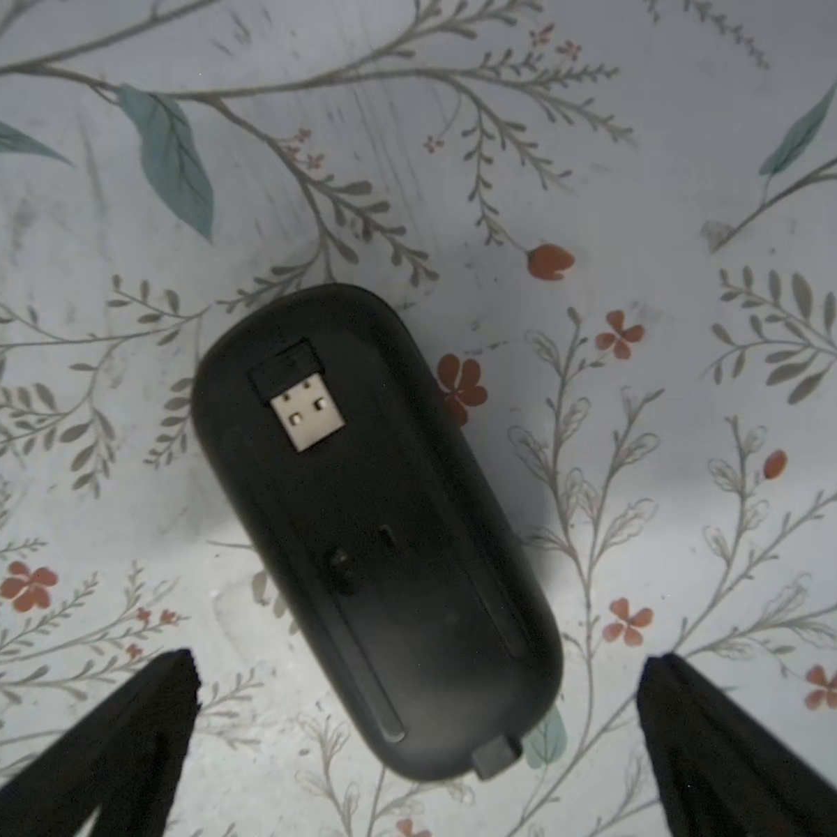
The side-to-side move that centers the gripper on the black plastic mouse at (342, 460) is 1.9 cm left.
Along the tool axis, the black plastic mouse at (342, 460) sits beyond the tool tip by 2.8 cm.
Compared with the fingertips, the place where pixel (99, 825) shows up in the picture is lower.
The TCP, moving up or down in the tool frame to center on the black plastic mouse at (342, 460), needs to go 3.1 cm up.
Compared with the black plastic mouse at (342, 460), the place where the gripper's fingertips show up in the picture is lower.
